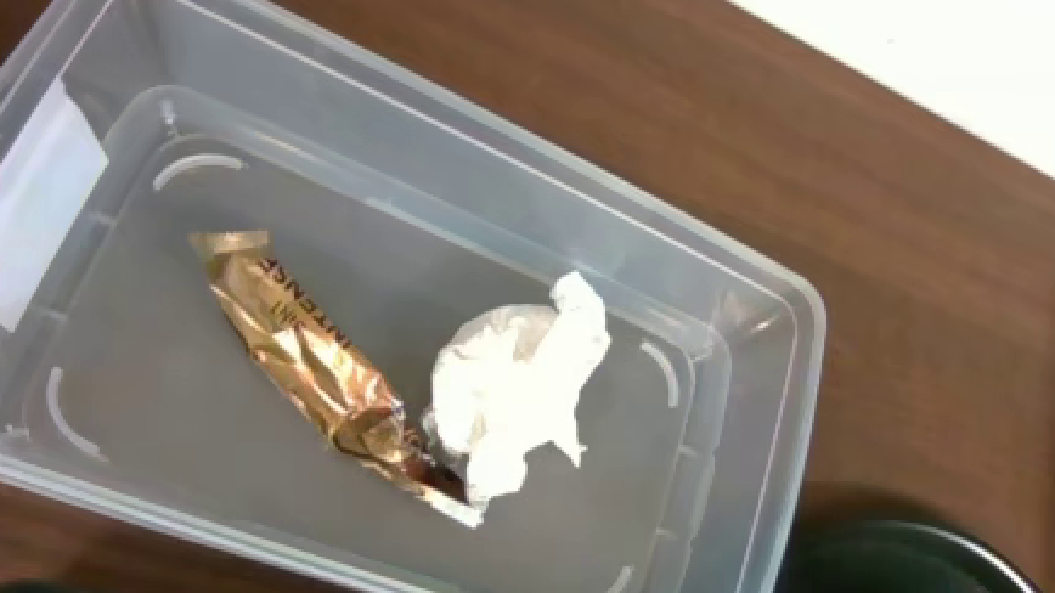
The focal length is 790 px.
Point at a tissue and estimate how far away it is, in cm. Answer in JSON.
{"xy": [518, 360], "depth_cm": 36.2}
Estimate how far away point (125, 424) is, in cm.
33.2
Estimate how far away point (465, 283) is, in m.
0.404
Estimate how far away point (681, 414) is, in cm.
43.9
